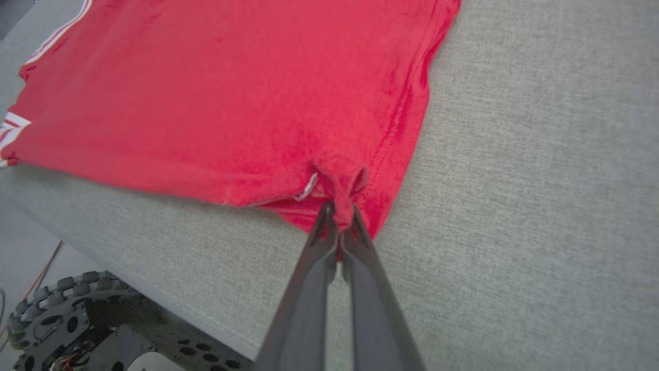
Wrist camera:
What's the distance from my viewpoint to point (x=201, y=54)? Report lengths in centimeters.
Roughly 19.5 centimeters from the viewpoint.

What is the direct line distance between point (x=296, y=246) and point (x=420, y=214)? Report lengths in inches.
I'd say 2.8 inches.

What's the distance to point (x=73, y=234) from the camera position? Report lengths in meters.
Roughly 0.211 meters.

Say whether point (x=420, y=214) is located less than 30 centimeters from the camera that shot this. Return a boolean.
true

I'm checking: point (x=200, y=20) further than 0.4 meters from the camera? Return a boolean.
false

